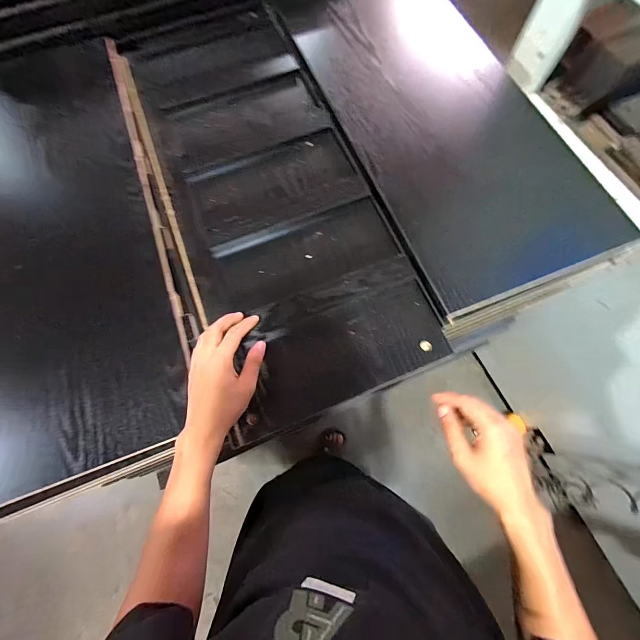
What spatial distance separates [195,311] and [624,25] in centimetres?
115.0

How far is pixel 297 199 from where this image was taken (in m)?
0.60

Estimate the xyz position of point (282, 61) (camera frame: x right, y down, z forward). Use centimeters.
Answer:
(-8.4, -56.6, 70.4)

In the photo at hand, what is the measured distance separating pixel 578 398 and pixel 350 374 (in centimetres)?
89.8

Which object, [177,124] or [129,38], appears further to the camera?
[129,38]

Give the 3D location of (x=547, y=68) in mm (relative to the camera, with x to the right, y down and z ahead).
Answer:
(491, -545, 709)

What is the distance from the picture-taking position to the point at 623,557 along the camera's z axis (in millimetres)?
1106

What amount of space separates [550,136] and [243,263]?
60.7 cm

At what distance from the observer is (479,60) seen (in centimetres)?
62.7

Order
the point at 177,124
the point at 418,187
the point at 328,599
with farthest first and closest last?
1. the point at 177,124
2. the point at 418,187
3. the point at 328,599

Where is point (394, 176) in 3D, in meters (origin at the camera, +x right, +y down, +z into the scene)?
(0.133, -0.258, 0.586)

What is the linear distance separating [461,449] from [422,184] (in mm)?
438

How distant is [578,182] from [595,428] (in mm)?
780

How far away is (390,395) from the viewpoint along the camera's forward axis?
1.39 meters

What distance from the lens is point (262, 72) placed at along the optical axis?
2.351 feet

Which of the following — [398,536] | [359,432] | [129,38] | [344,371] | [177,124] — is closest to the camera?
[398,536]

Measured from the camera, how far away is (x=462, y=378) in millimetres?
1431

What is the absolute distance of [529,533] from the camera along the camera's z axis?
352mm

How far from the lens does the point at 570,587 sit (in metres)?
0.34

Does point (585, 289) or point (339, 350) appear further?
point (585, 289)

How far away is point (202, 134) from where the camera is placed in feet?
2.10

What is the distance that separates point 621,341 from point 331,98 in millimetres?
883

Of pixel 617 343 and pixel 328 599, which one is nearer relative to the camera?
pixel 328 599
